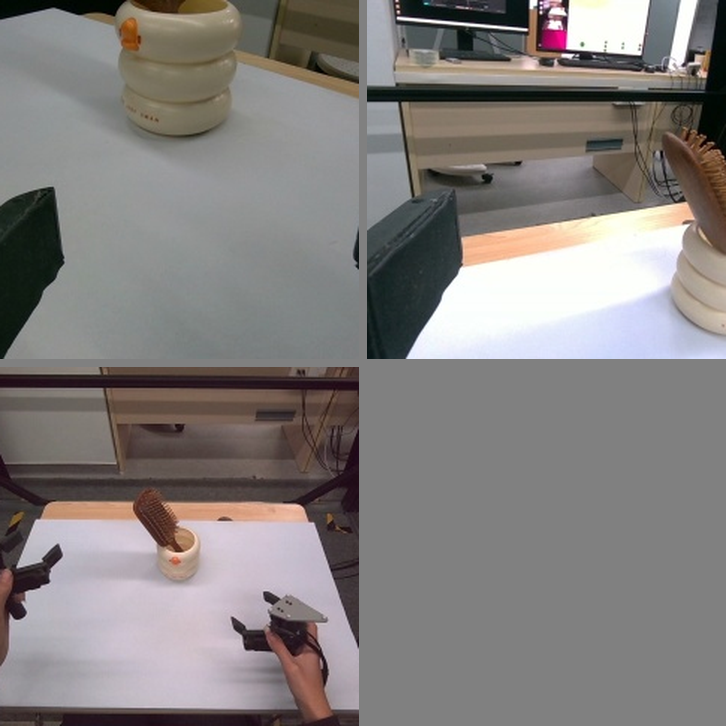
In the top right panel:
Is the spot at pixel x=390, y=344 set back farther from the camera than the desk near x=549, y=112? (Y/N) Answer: N
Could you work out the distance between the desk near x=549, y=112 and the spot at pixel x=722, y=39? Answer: About 0.8 meters.
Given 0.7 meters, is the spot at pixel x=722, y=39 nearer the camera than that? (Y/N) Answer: N
